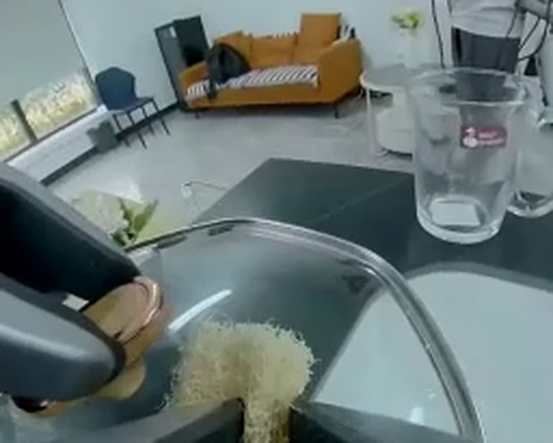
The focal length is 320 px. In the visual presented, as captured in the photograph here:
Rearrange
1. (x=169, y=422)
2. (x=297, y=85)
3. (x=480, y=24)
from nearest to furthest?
(x=169, y=422) < (x=480, y=24) < (x=297, y=85)

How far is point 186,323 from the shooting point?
20.1 cm

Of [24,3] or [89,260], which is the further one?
[24,3]

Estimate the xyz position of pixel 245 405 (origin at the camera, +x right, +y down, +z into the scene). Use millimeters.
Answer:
(-10, 58, 94)

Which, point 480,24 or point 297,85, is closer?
point 480,24

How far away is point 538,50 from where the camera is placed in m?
0.852

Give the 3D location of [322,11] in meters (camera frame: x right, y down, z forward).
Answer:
(0.406, -1.833, 2.601)

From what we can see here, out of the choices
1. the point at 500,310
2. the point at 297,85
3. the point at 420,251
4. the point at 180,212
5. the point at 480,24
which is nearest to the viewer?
the point at 500,310

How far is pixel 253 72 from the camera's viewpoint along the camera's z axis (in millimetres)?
2890

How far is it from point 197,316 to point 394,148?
1.855 meters

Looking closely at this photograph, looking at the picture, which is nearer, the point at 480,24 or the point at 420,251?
the point at 420,251

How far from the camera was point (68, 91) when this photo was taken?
3.138m

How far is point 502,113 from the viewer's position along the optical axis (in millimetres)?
146

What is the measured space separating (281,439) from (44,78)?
13.368 feet

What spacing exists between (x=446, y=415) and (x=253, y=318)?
119mm

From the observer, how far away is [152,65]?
362.0 cm

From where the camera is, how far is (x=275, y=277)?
0.719ft

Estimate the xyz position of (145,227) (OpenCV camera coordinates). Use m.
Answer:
(-0.326, 0.014, 0.781)

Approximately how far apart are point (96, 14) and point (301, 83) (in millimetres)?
2523

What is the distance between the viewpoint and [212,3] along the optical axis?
3092mm

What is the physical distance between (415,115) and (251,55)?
325.2 centimetres

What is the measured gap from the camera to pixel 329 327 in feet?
0.586

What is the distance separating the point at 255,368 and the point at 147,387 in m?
0.104
